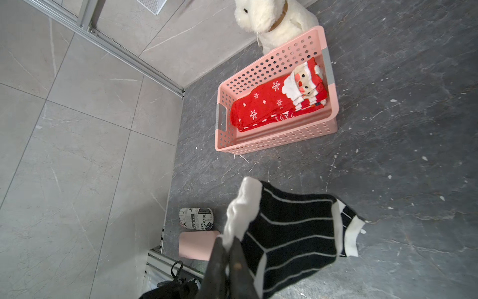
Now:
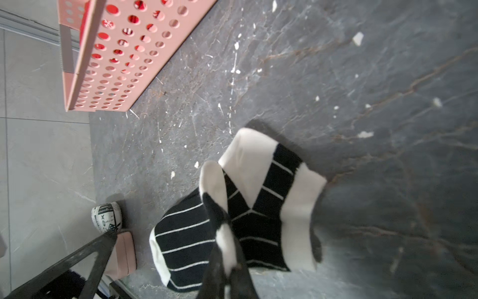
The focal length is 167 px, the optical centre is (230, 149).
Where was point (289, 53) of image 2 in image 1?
[362, 170]
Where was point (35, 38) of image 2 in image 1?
[157, 81]
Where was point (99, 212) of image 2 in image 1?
[200, 212]
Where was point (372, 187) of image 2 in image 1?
[392, 226]
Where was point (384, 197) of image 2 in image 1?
[395, 230]
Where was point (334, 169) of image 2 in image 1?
[378, 217]
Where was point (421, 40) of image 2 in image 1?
[408, 185]
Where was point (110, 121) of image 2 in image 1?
[212, 154]
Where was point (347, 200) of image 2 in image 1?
[382, 229]
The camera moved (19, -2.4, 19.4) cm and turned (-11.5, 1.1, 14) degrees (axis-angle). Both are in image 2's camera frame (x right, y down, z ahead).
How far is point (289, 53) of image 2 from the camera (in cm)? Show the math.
Same point in image 1: (362, 170)
Lens distortion: small, but non-square pixels can throw off triangulation
Estimated depth ≈ 11.2 cm
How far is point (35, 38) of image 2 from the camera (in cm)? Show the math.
Same point in image 1: (157, 81)
Lens distortion: small, but non-square pixels can throw off triangulation
Estimated depth ≈ 55.5 cm
